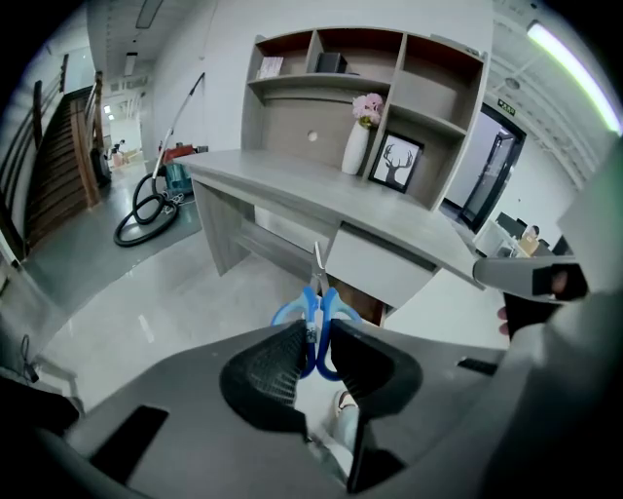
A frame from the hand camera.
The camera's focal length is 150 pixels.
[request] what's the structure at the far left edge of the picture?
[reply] a staircase with railings
[request] What distance separates the drawer near (375, 266) from the camera? Measure in centimeters.
[reply] 27.5 cm.
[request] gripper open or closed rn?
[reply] closed on the scissors
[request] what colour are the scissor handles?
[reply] The scissor handles are blue.
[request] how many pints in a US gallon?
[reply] There are 8 US pints in a US gallon.
